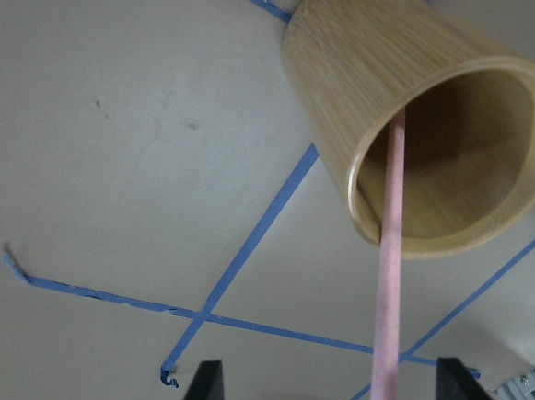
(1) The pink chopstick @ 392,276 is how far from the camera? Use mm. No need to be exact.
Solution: around 140 millimetres
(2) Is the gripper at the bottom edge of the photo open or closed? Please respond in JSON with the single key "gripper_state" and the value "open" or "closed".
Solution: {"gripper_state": "open"}
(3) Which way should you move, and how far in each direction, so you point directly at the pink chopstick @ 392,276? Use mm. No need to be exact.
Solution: 20 millimetres right; 42 millimetres up
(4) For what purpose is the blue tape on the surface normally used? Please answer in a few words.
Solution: Masking or marking surfaces
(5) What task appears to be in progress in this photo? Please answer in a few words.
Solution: Placing a stick into or removing it from a cup
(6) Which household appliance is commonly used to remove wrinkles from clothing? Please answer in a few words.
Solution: A clothes iron
